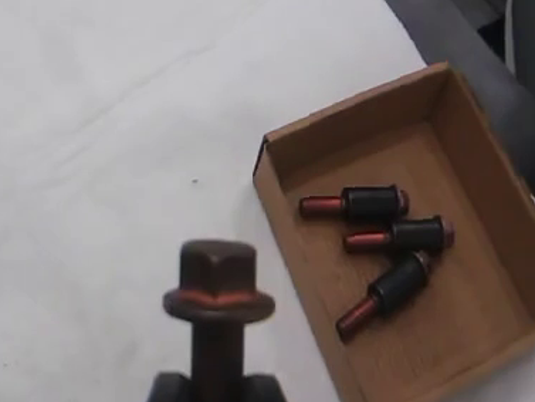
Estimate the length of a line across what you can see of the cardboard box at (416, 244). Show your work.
Physical size ≈ 13.8 cm
Edge pixels: (352, 97), (475, 379)
Apparent size = √((475 - 352)² + (379 - 97)²) = 308 px
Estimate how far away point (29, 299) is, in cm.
34.1
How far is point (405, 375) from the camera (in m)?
0.346
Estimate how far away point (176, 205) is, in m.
0.358
